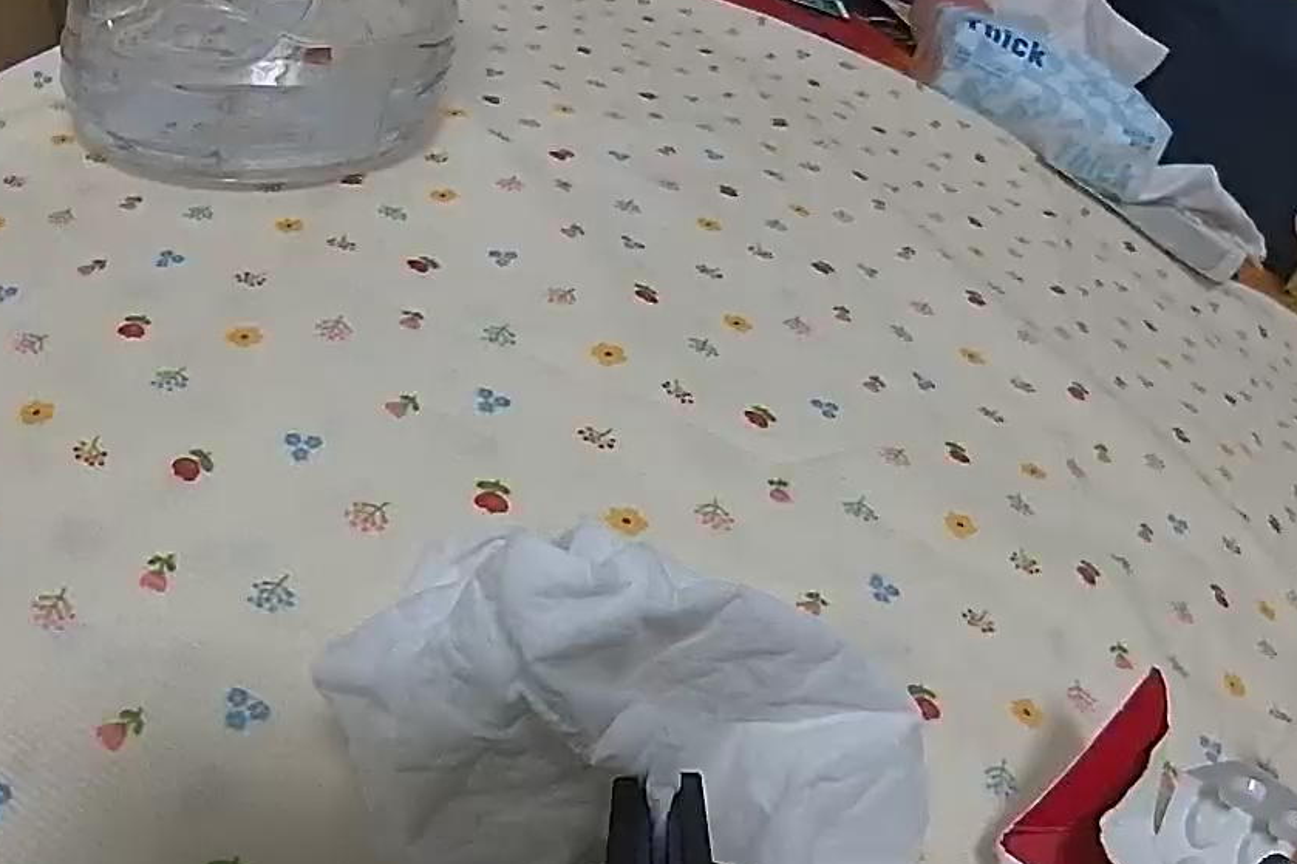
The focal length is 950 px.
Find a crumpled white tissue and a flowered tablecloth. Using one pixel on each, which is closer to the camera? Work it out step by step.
Crumpled white tissue: pixel (617, 705), depth ~ 12.3 cm
Flowered tablecloth: pixel (61, 442), depth ~ 15.2 cm
Compare the depths: 12.3 < 15.2
Closer to the camera: crumpled white tissue
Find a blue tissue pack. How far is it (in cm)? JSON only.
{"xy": [1050, 102], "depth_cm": 43.3}
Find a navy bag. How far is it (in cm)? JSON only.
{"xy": [1266, 56], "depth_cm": 45.5}
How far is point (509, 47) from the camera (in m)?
0.34
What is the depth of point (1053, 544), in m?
0.22
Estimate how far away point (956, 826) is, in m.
0.16
